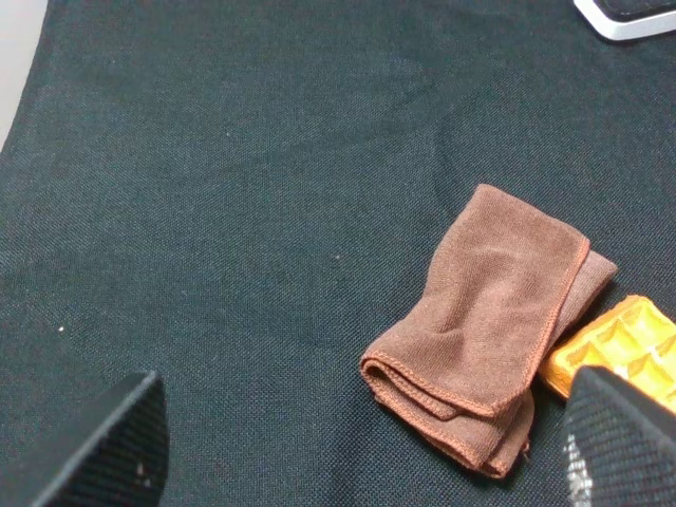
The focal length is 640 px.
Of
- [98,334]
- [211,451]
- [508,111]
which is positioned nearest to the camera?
[211,451]

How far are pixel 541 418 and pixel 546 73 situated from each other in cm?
28.7

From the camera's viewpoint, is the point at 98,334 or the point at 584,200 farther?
the point at 584,200

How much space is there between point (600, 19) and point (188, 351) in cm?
42.3

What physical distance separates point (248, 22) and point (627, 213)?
33.5 cm

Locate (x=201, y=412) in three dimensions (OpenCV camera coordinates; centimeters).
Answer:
(-7.7, 9.2, 36.6)

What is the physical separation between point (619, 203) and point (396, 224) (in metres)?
0.16

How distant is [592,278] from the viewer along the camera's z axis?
381 mm

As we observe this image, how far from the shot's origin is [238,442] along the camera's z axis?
0.36 m

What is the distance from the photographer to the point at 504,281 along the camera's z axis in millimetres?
373

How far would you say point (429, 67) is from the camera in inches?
20.52

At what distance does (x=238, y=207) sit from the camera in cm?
44.2

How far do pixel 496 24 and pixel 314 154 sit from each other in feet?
0.69

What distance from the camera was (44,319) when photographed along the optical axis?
0.39m

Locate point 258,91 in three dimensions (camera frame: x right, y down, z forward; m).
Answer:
(-0.061, -0.124, 0.501)

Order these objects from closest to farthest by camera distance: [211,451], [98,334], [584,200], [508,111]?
1. [211,451]
2. [98,334]
3. [584,200]
4. [508,111]

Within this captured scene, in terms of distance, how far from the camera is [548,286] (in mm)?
369

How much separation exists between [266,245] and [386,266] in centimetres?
8.0

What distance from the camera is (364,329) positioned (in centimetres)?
39.5

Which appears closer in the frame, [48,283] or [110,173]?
[48,283]

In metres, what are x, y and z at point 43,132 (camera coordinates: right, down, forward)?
(-0.213, -0.086, 0.472)

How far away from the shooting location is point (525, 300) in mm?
362

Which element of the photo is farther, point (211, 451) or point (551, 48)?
point (551, 48)
